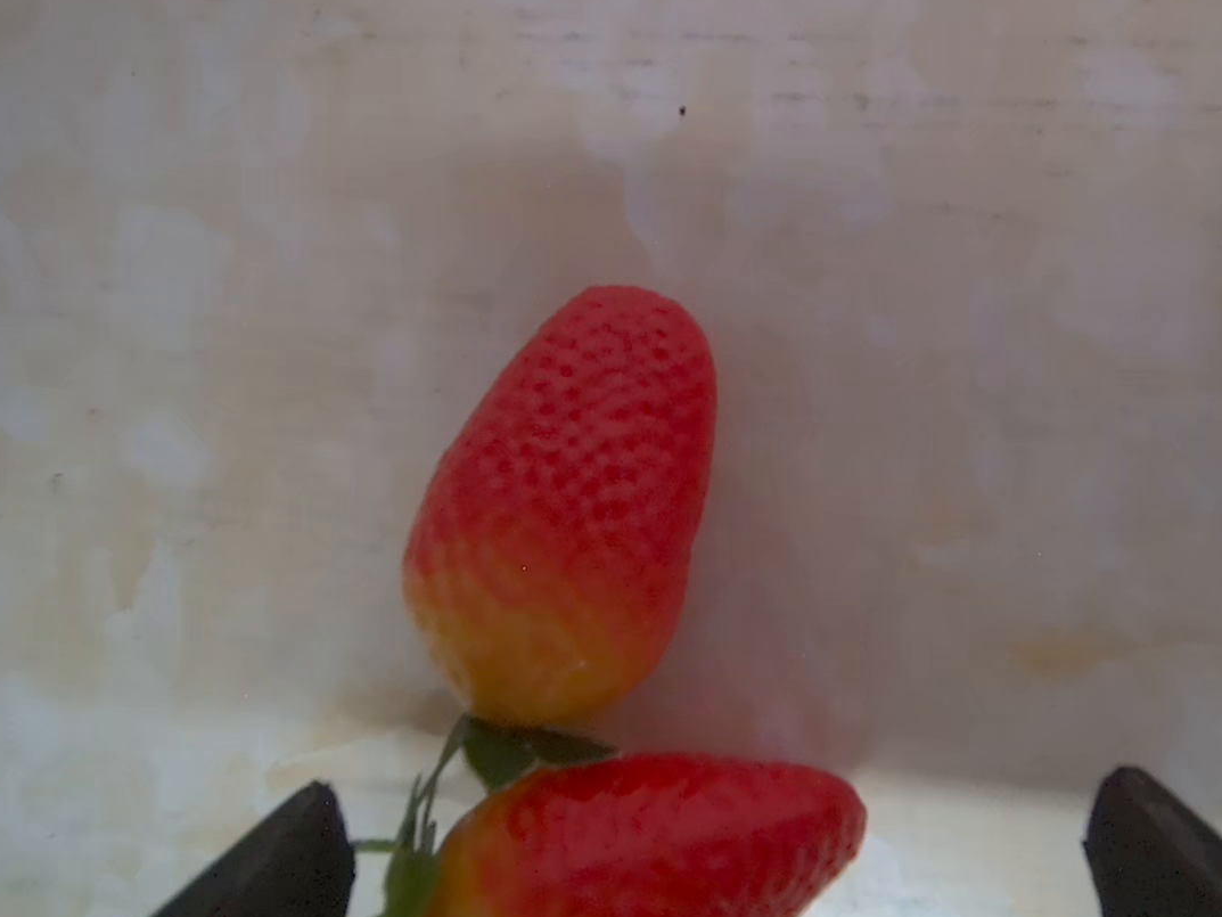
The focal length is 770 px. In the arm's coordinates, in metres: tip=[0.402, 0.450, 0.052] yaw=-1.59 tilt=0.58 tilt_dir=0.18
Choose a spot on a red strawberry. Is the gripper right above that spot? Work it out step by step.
Red strawberry: pixel (564, 501)
Where the gripper would land: (734, 813)
Gap right in the picture ≈ -0.023 m
Gap up in the picture ≈ 0.038 m
Picture right, in the arm's axes = (cos(yaw), sin(yaw)) = (cos(-1.59), sin(-1.59)) = (-0.019, -1.000)
Picture up, in the arm's axes = (-sin(yaw), cos(yaw)) = (1.000, -0.019)
Move = gap right × picture right + gap up × picture up = -0.023 × (-0.019, -1.000) + 0.038 × (1.000, -0.019) = (0.038, 0.022) m
Goal = tip + move = (0.402, 0.450) + (0.038, 0.022) = (0.440, 0.472) m
Length of the move = √(0.038² + 0.022²) = 0.044 m
Lined up (within 0.02 m)? 0.044 ≥ 0.02, so no
